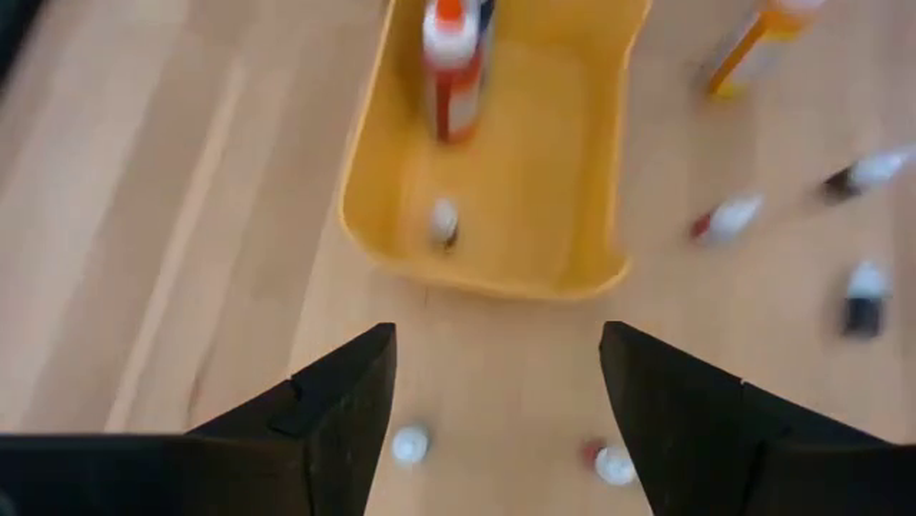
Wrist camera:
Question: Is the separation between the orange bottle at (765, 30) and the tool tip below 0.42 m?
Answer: Yes.

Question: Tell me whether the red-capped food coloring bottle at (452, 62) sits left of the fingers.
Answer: Yes.

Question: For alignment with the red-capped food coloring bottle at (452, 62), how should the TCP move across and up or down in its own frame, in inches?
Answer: left: 0.6, then up: 2.8

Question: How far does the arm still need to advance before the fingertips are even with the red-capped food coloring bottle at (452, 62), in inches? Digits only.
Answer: 6.2

